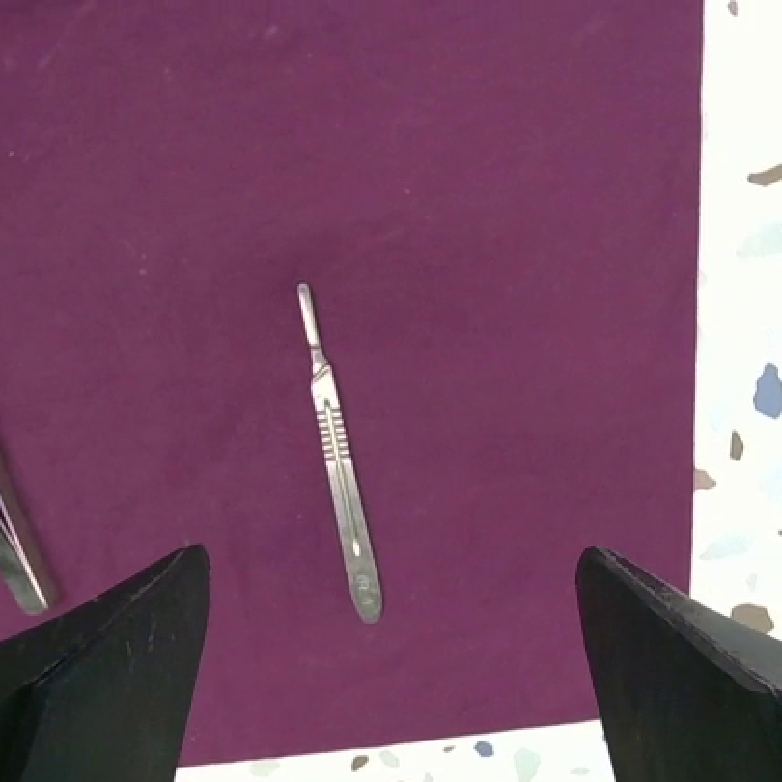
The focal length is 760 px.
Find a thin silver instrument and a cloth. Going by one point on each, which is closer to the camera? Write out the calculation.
Thin silver instrument: pixel (348, 502), depth: about 29.2 cm
Cloth: pixel (111, 182), depth: about 24.9 cm
Compare the depths: 24.9 < 29.2
Closer to the camera: cloth
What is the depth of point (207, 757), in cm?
33.3
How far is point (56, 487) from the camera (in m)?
0.286
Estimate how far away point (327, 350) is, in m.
0.271
